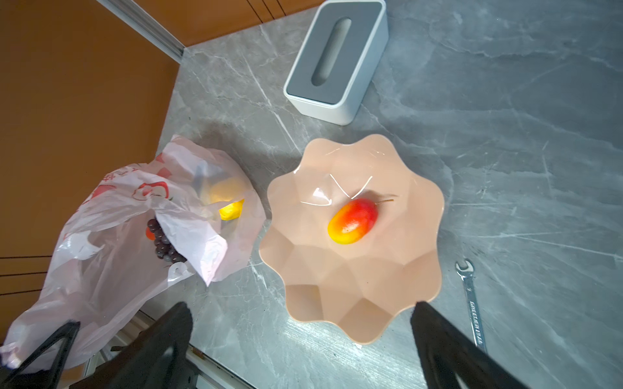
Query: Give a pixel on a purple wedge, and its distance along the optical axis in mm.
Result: I don't see the purple wedge anywhere in the frame.
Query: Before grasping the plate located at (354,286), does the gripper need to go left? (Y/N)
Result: N
